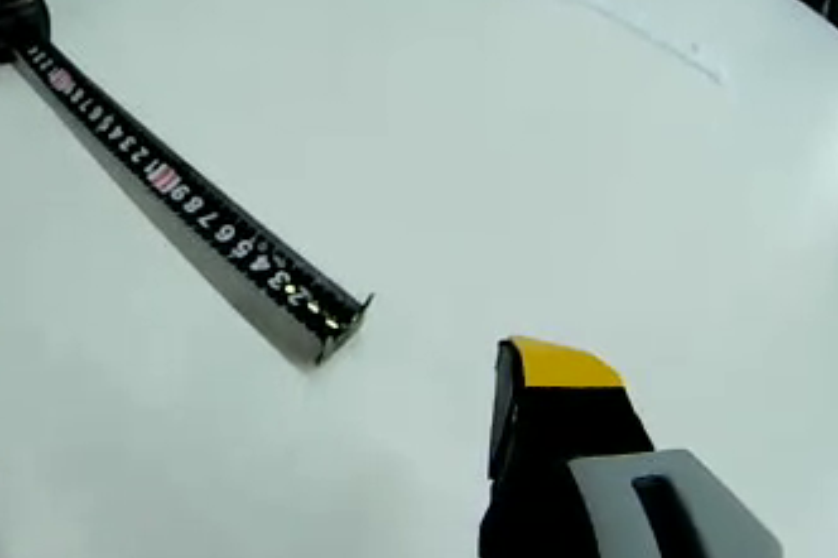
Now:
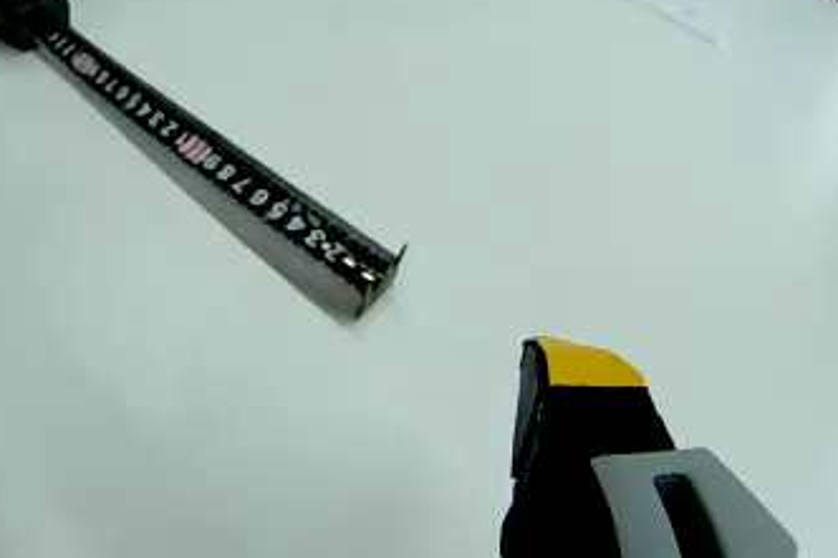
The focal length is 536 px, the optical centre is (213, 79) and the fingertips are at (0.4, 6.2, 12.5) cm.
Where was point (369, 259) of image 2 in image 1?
[334, 306]
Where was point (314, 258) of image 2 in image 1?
[276, 303]
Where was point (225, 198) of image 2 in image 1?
[191, 232]
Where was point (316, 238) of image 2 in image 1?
[280, 280]
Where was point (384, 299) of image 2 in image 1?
[347, 348]
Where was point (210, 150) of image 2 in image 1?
[179, 180]
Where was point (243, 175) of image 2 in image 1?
[210, 209]
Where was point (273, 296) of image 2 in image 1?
[236, 335]
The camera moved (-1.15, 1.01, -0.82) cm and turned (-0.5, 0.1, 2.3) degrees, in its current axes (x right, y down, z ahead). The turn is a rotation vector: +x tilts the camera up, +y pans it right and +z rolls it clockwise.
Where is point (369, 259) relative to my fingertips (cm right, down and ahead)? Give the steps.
In image 1: (334, 306)
Lens distortion: too large to triangulate
Estimated depth ≈ 17.9 cm
Right of the camera ≈ 5.6 cm
Down from the camera ≈ 6.4 cm
From the fingertips = (right, down, depth) − fingertips = (5.6, 6.4, 17.9) − (0.4, 6.2, 12.5) = (5.2, 0.2, 5.4) cm
Would closing now pinch that exact spot? no
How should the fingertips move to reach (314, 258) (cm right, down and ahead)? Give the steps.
In image 1: (276, 303)
Lens distortion: too large to triangulate
Estimated depth ≈ 18.5 cm
Right of the camera ≈ 3.7 cm
Down from the camera ≈ 6.5 cm
From the fingertips = (right, down, depth) − fingertips = (3.7, 6.5, 18.5) − (0.4, 6.2, 12.5) = (3.3, 0.3, 6.0) cm
Would closing now pinch that exact spot? no
